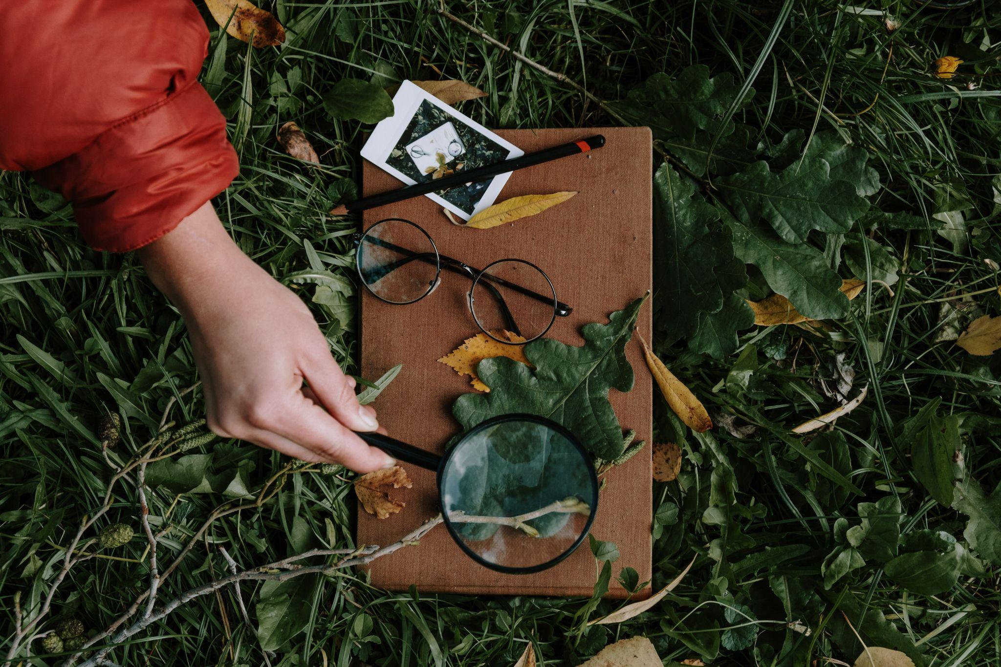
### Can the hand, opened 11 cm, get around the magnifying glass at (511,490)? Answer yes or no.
Yes.

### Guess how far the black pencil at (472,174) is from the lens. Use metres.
Roughly 0.545 m from the viewpoint.

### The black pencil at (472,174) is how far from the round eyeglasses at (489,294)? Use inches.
Looks like 3.1 in.

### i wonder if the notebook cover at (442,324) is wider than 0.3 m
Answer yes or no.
No.

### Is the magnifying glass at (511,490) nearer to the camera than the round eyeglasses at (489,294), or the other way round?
The magnifying glass is nearer the lens.

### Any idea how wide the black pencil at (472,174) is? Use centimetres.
Around 0.7 cm, I'd say.

